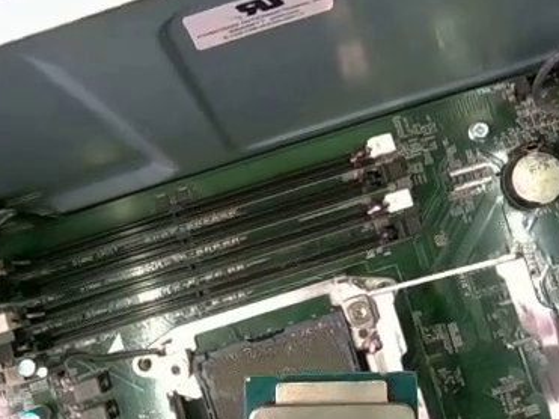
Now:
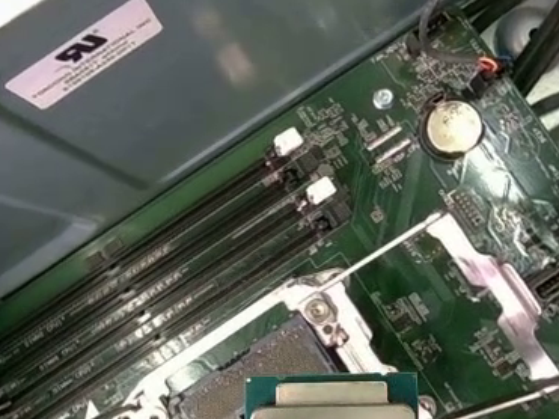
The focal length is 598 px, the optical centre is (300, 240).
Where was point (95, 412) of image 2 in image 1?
[121, 346]
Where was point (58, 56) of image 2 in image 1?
[238, 6]
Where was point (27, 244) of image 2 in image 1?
[110, 170]
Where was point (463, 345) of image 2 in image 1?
[486, 386]
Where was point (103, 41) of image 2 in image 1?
[280, 4]
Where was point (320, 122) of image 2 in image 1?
[412, 136]
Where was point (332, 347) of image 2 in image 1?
[362, 351]
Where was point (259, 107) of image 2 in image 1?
[362, 105]
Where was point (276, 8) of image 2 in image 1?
[428, 18]
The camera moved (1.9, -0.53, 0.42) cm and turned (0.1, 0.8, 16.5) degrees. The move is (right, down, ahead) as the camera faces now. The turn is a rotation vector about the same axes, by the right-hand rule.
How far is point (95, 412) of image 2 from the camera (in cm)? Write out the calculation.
In image 1: (121, 346)
Lens distortion: small
With the camera's turn undone = (121, 346) rotated by (-0.1, -0.8, -16.5) degrees = (150, 395)
Parallax in x = 150 - 95 = 55 px
Pixels from centre = 150 - 300 = -150 px
Depth = (focal length * move right - pixels from centre * move ahead) / parallax = (598 * 1.9 - (-150) * 0.42) / 55 = (1136.2 - (-63)) / 55 = 1199.2 / 55 = 21.8 cm
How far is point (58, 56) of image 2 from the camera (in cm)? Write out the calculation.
In image 1: (238, 6)
Lens distortion: small
With the camera's turn undone = (238, 6) rotated by (-0.1, -0.8, -16.5) degrees = (166, 35)
Parallax in x = 166 - 58 = 108 px
Pixels from centre = 166 - 300 = -134 px
Depth = (focal length * move right - pixels from centre * move ahead) / parallax = (598 * 1.9 - (-134) * 0.42) / 108 = (1136.2 - (-56.28)) / 108 = 1192.48 / 108 = 11.0 cm
